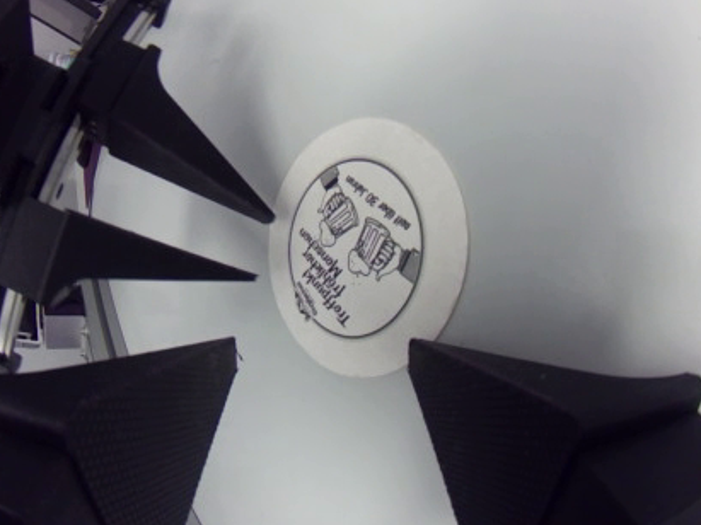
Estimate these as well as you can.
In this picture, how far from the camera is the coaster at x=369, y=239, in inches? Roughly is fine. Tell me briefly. About 6 inches.
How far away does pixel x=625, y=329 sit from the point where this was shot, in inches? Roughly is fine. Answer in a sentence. I'd estimate 3 inches.
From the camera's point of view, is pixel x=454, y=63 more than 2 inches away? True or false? True.
